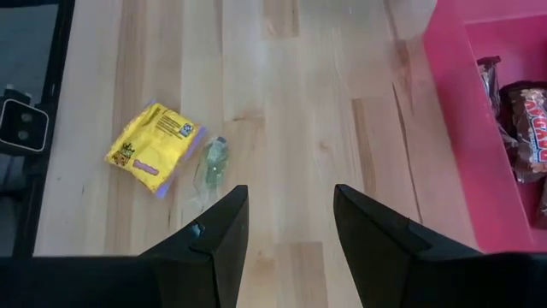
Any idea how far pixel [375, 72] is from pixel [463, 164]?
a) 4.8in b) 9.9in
a
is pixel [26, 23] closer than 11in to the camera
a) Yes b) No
b
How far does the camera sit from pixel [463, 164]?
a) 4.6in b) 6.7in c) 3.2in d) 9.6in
d
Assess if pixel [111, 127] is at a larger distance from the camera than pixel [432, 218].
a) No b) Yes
b
